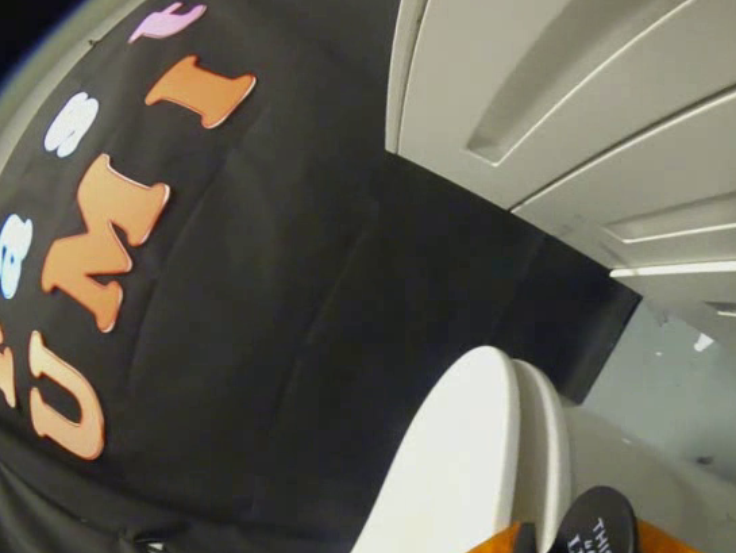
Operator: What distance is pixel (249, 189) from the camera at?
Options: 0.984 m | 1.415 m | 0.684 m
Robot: 0.984 m
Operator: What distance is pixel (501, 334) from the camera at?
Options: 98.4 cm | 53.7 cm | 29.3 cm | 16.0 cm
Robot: 98.4 cm
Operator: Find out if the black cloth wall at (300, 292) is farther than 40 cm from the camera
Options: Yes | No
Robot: Yes
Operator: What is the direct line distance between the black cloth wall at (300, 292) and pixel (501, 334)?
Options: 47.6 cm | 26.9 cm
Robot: 47.6 cm
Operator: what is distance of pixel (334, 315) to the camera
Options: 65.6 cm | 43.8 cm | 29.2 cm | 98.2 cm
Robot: 98.2 cm
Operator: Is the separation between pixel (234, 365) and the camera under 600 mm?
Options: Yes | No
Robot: No
